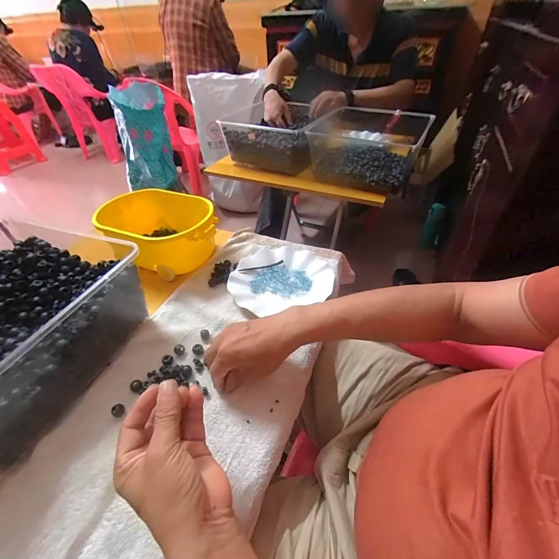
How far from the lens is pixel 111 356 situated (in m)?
0.457

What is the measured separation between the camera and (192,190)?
2037 millimetres

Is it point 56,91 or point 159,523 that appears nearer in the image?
point 159,523

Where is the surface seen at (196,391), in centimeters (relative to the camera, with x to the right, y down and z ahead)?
(-8.5, 11.5, 30.5)

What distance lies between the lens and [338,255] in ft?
2.066

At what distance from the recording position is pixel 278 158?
0.994 meters

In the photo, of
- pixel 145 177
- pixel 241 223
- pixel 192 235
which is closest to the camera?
pixel 192 235

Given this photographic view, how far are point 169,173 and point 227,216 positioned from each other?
39.5 centimetres

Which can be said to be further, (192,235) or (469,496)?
(192,235)

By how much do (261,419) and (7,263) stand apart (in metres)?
0.460

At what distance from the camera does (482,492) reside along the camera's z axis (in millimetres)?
223

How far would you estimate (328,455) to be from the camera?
394mm

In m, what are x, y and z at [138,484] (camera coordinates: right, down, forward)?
(-0.112, 0.163, 0.237)

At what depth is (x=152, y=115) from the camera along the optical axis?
1350 millimetres

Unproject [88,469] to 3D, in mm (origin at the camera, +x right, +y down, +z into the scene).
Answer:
(-222, 220, 346)

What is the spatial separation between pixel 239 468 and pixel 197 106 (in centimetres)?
149.4

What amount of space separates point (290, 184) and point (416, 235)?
2.642ft

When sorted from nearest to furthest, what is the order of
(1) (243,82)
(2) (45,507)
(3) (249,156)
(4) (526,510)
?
(4) (526,510)
(2) (45,507)
(3) (249,156)
(1) (243,82)

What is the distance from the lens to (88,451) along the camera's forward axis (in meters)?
0.361

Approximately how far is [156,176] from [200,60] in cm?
73.4

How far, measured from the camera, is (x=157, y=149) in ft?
4.754

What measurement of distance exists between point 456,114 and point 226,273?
1556 mm

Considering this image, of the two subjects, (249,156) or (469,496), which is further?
(249,156)
